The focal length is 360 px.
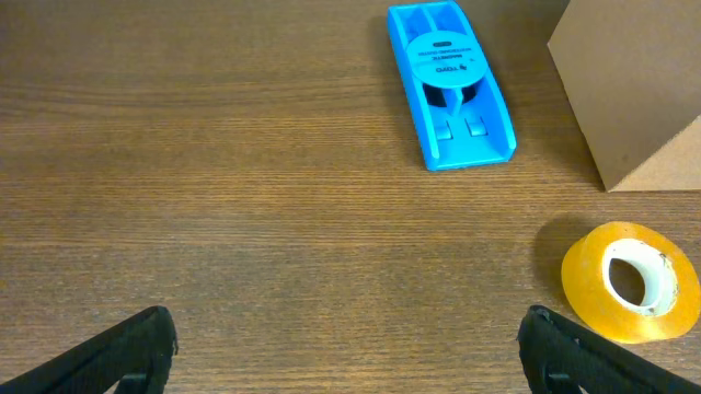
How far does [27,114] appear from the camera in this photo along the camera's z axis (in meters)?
0.259

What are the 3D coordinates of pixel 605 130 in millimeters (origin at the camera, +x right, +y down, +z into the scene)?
(155, -41, 215)

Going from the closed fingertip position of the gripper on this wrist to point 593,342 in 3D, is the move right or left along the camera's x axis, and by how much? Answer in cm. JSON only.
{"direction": "right", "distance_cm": 5.0}

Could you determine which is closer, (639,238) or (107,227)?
(639,238)

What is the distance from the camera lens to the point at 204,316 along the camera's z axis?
0.185 m

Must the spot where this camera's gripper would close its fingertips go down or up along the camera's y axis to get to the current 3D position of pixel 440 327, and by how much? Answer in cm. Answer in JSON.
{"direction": "down", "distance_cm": 3.2}

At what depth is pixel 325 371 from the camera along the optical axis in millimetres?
171

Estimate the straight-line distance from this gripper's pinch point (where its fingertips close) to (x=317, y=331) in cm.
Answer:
9.2

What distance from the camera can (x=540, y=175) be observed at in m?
0.218

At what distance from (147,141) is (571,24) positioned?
0.299m

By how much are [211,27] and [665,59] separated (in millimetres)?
310

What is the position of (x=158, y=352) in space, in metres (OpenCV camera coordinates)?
(-0.048, 0.039, 0.088)

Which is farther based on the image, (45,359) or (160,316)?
(45,359)

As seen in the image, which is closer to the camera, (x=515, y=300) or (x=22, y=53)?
(x=515, y=300)

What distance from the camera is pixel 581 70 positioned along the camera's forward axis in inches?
9.16

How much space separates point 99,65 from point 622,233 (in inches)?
14.84

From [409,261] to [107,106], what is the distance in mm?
243

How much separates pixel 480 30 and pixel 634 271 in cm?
20.6

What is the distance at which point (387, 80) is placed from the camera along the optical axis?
0.859ft

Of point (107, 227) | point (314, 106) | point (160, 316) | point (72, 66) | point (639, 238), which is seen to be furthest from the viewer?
point (72, 66)

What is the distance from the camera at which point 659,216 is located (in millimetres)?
203

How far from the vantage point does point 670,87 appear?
0.169m

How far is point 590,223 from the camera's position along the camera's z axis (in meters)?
0.202

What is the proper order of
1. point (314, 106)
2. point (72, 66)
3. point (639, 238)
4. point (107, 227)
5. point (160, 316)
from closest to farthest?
point (160, 316) < point (639, 238) < point (107, 227) < point (314, 106) < point (72, 66)

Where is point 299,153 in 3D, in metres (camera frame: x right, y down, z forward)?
(-0.034, -0.029, 0.233)

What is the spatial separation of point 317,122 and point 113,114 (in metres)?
0.150

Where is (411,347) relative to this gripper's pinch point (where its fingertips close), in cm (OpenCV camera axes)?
(3.0, 4.0, 7.9)
